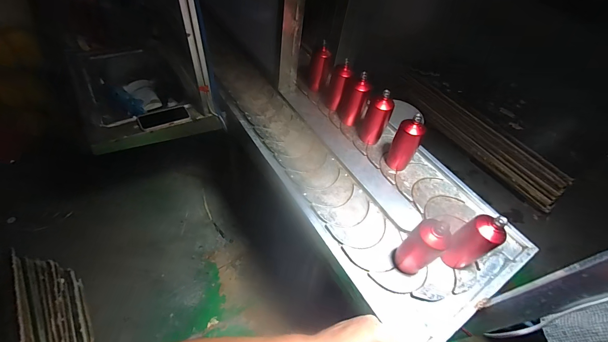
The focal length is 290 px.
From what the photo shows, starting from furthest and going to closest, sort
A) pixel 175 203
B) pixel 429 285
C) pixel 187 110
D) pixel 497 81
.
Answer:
pixel 497 81, pixel 175 203, pixel 187 110, pixel 429 285

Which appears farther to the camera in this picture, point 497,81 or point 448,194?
point 497,81

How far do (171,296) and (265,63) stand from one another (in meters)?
1.112

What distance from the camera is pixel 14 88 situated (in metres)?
1.358

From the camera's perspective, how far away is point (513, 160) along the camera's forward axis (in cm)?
172.4

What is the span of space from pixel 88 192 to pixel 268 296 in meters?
1.028

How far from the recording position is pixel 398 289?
0.734 metres

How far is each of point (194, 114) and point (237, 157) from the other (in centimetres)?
44.9

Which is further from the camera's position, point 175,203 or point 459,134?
point 459,134

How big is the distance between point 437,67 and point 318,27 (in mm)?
1209

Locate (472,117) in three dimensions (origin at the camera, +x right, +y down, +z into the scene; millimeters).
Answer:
(1098, -347, 1871)

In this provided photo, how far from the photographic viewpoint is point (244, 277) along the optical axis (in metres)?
1.393

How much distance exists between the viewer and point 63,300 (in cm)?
96.5

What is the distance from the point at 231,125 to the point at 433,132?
4.710 feet

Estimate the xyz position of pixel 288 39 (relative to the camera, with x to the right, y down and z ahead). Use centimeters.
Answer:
(-5.5, -46.9, 102.4)

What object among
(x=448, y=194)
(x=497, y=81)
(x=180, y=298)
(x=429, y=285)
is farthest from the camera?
(x=497, y=81)

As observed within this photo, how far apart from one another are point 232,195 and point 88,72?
81.5 cm

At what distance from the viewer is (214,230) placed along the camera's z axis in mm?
1490

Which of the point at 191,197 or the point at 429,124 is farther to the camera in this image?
the point at 429,124

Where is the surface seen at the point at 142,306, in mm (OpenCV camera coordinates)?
(-704, 590, 1253)

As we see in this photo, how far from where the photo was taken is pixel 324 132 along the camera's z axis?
41.43 inches

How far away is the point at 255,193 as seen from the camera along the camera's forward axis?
5.001ft

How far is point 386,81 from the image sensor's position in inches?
86.78
